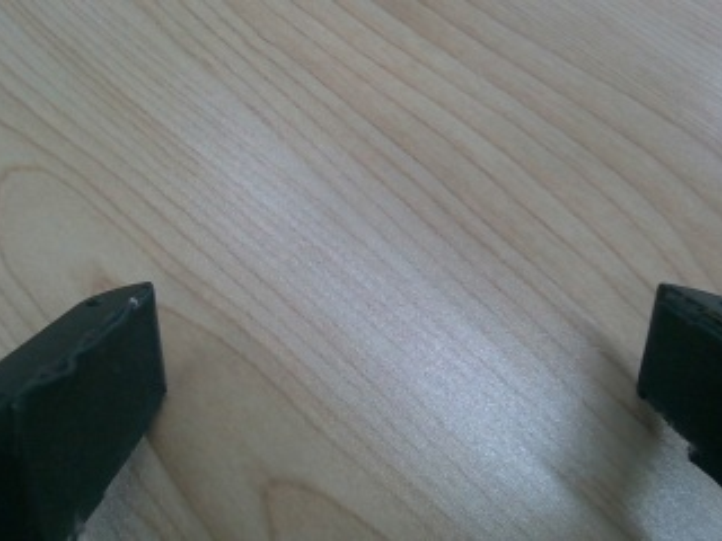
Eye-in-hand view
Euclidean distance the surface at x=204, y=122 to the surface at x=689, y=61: 14 cm.
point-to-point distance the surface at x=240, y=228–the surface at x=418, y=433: 6 cm.
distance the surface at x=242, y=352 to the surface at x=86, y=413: 4 cm.
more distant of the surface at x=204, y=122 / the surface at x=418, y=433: The surface at x=204, y=122.
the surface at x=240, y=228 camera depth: 11 cm.
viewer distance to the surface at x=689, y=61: 14 cm.
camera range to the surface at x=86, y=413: 6 cm.
